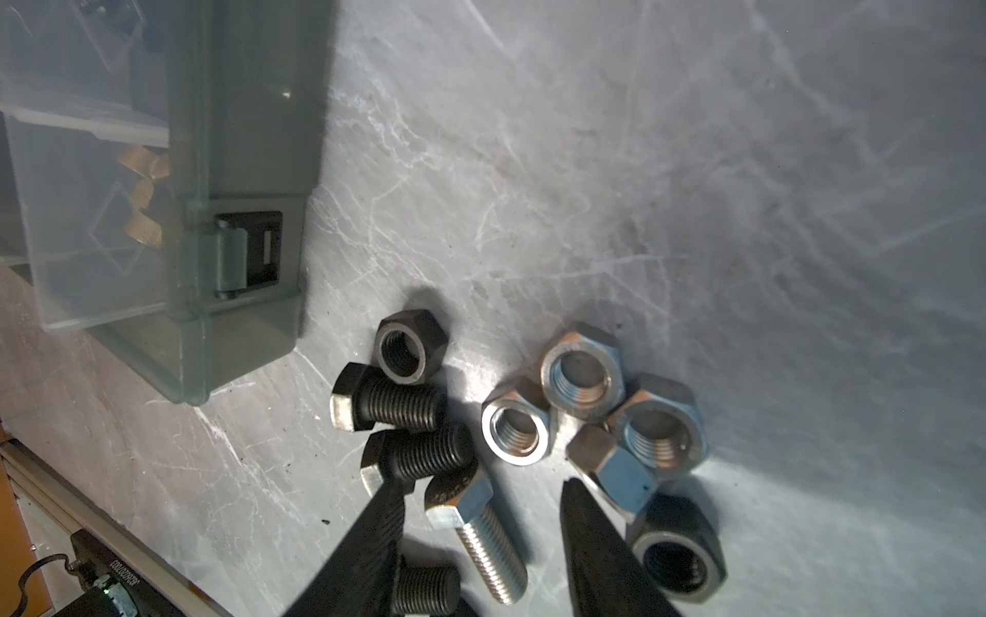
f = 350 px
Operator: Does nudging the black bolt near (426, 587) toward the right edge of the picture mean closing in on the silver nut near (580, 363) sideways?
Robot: yes
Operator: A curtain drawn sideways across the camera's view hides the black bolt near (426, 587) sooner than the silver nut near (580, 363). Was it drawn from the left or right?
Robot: left
